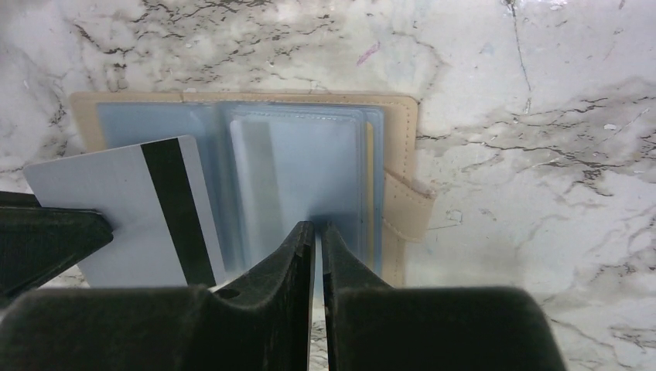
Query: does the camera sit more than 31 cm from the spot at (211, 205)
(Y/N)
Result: N
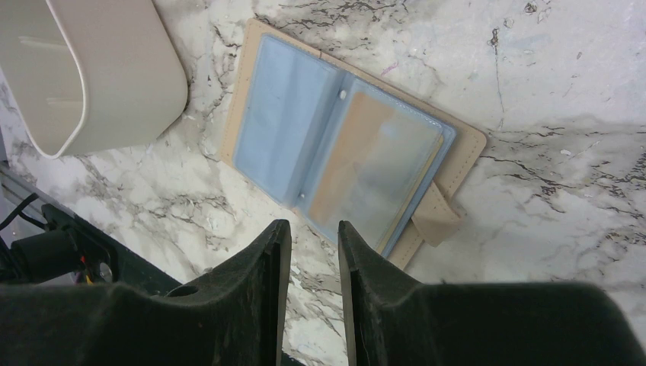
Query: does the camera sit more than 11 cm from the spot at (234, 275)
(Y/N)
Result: N
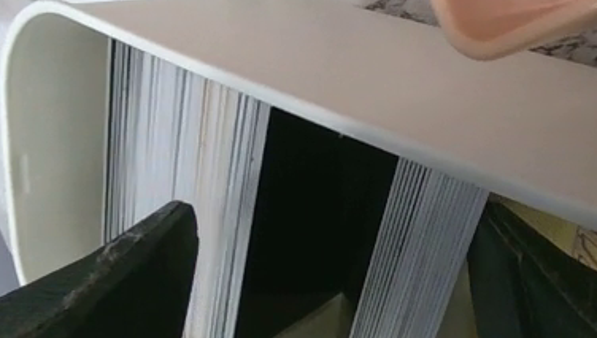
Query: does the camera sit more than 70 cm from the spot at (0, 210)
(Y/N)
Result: N
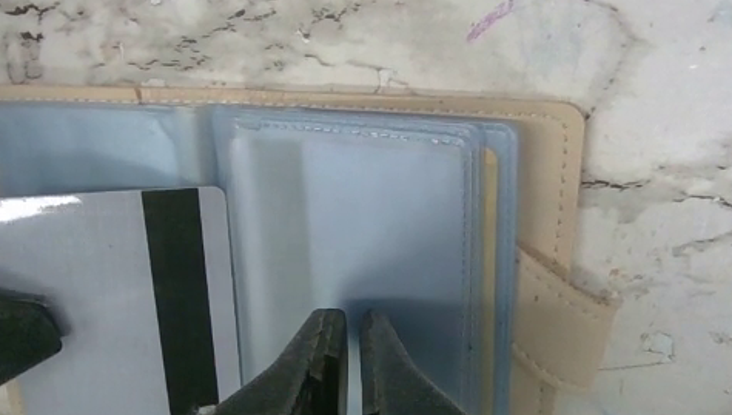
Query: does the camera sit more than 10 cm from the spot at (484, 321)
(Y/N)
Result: Y
